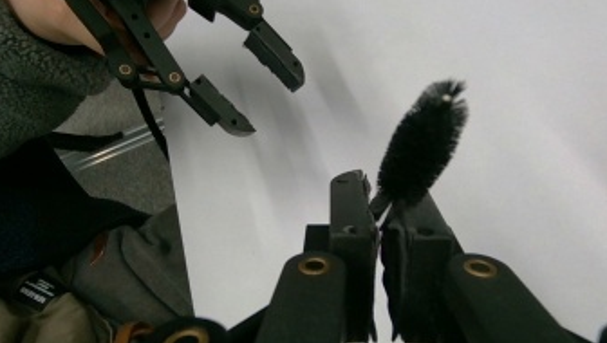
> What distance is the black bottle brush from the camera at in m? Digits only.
0.081
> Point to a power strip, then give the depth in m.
not in view
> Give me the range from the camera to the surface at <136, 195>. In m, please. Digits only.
1.236
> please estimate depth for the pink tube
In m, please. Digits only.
not in the image
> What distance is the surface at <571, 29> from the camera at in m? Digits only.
0.259
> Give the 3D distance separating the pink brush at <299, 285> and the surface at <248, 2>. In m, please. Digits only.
no pink brush in this image
